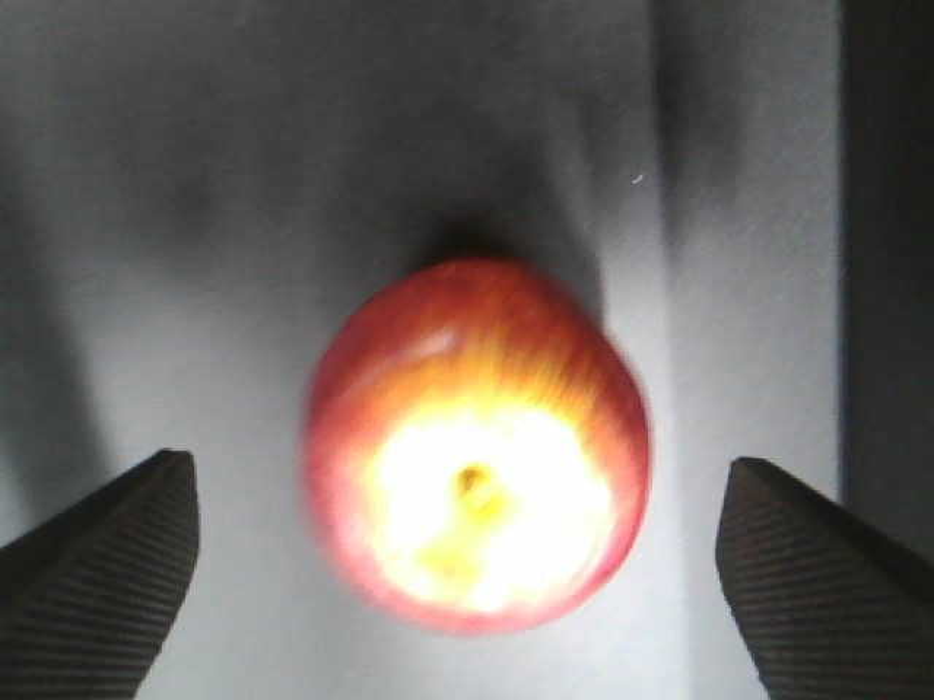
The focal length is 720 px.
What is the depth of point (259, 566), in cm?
22.7
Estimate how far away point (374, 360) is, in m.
0.140
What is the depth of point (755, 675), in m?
0.238
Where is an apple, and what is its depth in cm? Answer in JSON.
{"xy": [475, 448], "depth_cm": 13.8}
